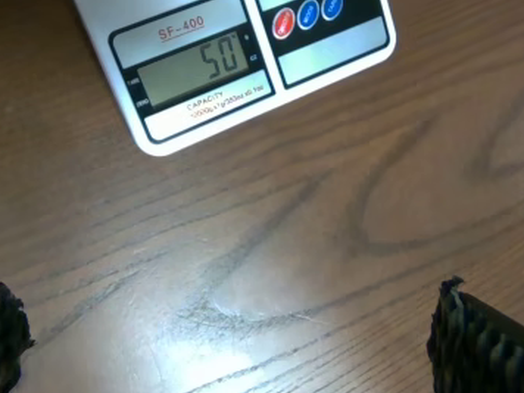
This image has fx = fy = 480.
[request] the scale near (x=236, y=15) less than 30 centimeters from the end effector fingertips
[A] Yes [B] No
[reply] A
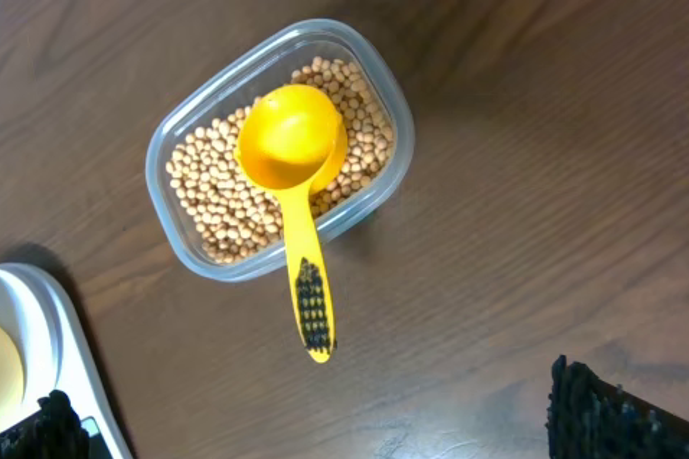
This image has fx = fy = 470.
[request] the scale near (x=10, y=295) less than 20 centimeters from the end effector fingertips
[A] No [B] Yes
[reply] A
